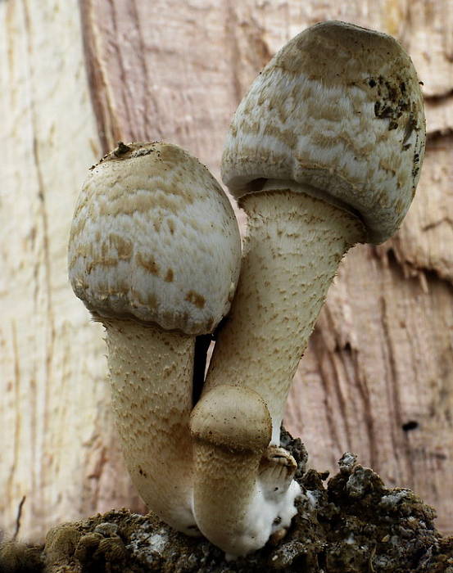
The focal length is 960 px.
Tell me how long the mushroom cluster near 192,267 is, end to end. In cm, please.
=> 15 cm
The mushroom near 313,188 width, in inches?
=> 2 in
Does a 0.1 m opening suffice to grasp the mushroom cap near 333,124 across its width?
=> yes
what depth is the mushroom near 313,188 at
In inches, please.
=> 11 in
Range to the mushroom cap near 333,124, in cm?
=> 27 cm
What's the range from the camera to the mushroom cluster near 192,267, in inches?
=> 11 in
